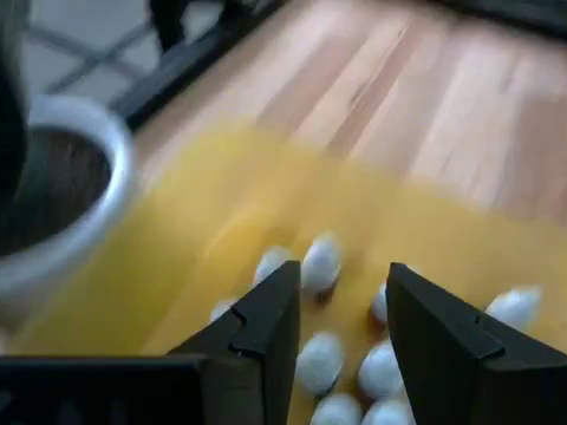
Gripper pointing at the caps with under 40 millimetres of offset from its axis? Reply YES or NO. YES
How much further along its pointing direction must the tool tip go to reach the level of the caps? 63 millimetres
